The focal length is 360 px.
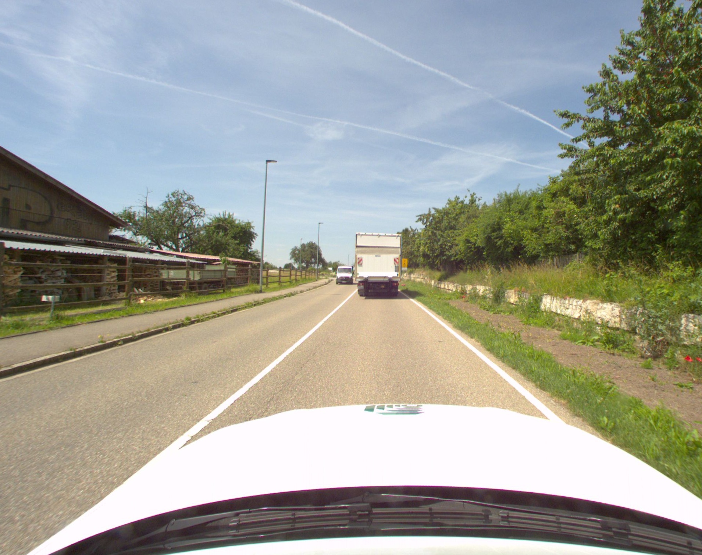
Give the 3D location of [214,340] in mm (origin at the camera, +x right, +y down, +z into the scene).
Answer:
(-2999, 1386, 8453)

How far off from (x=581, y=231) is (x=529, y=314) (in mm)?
3096

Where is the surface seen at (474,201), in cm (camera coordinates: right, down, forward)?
(1158, -698, 3201)

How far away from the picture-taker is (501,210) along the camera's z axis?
18.3 m

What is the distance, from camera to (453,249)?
26378 millimetres

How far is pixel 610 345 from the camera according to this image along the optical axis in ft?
21.4

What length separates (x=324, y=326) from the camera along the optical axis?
398 inches

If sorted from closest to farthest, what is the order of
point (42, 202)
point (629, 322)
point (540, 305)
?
point (629, 322), point (540, 305), point (42, 202)

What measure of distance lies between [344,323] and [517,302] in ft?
21.8

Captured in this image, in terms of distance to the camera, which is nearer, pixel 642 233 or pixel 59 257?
pixel 642 233

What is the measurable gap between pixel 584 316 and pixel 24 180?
82.2 ft

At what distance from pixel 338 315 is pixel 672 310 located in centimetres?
938

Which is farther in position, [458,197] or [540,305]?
[458,197]

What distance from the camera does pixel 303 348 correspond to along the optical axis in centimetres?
726

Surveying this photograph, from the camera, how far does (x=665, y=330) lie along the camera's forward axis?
18.5 feet

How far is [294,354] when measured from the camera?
6853 mm

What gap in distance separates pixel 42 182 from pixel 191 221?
55.3 feet

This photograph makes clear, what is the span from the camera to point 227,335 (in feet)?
29.7

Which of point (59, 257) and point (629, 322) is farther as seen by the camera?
point (59, 257)

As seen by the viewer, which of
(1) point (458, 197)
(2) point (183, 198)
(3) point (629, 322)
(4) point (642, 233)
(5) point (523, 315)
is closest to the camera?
(3) point (629, 322)

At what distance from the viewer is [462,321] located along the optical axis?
9.69m

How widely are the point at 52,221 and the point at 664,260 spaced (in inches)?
1067

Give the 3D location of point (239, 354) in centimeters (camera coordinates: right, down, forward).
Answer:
(-201, 140, 689)
